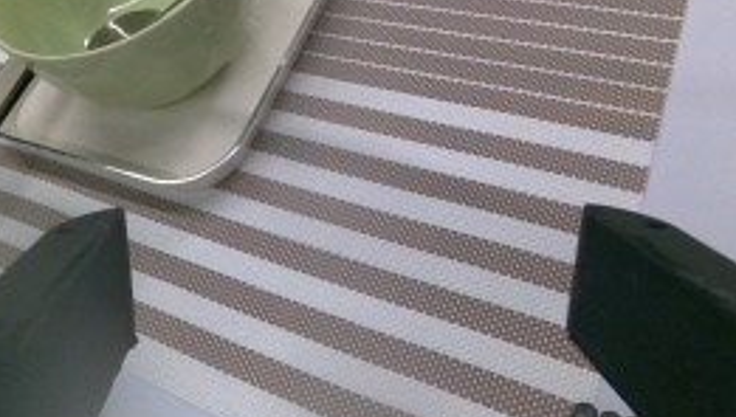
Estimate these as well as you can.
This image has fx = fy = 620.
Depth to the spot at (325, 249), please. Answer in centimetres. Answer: 23.6 centimetres
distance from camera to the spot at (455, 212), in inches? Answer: 9.3 inches
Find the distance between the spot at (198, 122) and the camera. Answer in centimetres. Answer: 27.2 centimetres
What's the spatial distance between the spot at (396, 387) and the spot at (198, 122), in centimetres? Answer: 14.6 centimetres
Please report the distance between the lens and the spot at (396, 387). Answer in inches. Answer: 8.2 inches
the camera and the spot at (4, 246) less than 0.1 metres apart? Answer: no
